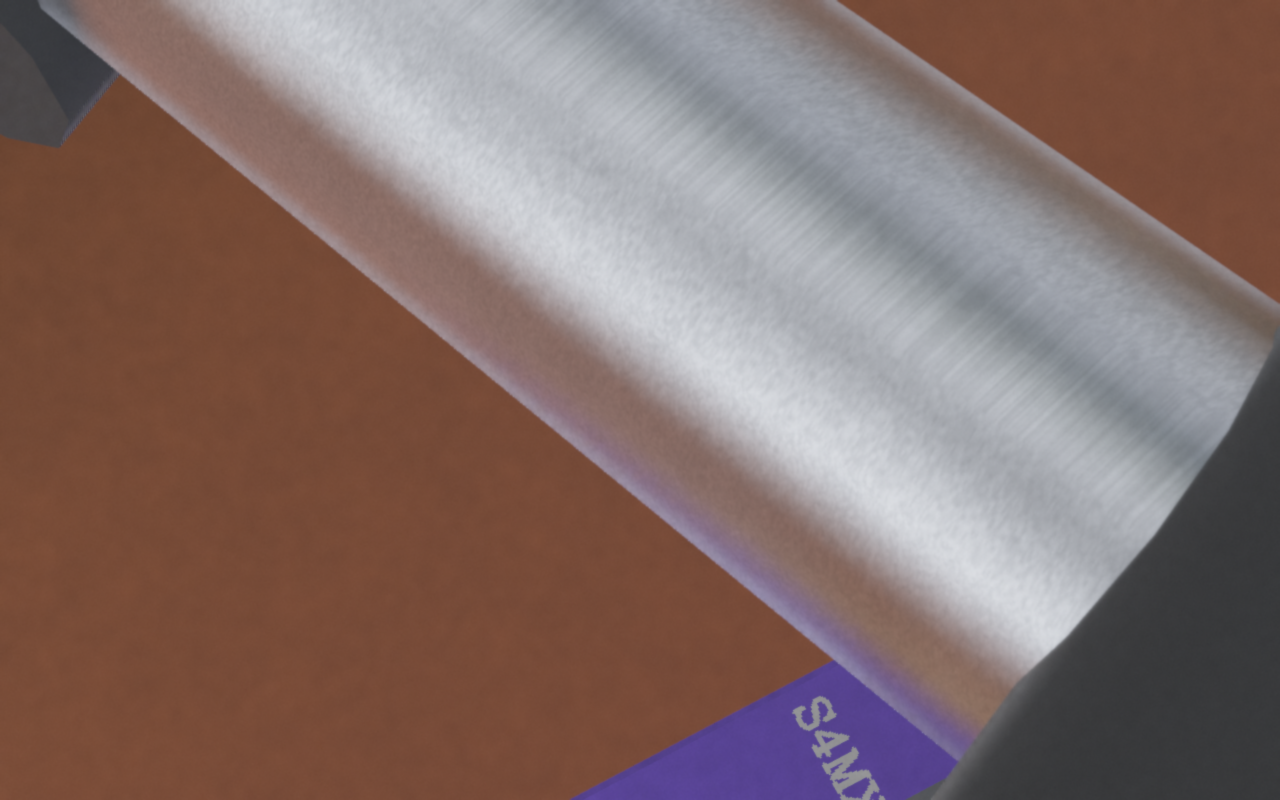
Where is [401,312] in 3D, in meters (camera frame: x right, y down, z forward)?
(-0.102, -0.037, 2.058)

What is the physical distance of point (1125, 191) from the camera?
2076 millimetres

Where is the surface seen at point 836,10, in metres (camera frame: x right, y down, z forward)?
(0.032, -0.063, 0.775)

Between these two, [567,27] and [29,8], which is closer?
[567,27]

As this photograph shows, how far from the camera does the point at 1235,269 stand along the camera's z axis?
2.065 m

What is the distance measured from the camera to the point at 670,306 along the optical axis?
733 mm

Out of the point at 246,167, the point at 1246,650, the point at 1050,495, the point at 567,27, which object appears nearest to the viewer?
the point at 1246,650

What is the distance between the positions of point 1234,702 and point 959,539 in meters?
0.066

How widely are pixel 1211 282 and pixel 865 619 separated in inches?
2.81

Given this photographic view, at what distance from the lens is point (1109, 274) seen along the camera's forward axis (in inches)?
27.82

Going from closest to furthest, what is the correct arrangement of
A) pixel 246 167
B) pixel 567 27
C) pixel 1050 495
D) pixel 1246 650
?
pixel 1246 650, pixel 1050 495, pixel 567 27, pixel 246 167

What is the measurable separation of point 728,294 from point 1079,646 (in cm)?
9.4

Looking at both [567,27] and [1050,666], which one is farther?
[567,27]

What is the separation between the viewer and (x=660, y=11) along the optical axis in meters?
0.762

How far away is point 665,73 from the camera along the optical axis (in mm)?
752

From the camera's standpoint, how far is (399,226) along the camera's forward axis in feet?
2.565

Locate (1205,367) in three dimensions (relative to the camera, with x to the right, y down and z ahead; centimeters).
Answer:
(8.1, -0.5, 68.9)

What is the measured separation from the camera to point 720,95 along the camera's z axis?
74.6 cm

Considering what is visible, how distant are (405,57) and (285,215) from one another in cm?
129.7

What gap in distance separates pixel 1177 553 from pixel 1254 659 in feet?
0.088

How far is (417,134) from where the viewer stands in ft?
2.539

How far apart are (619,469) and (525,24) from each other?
0.073m
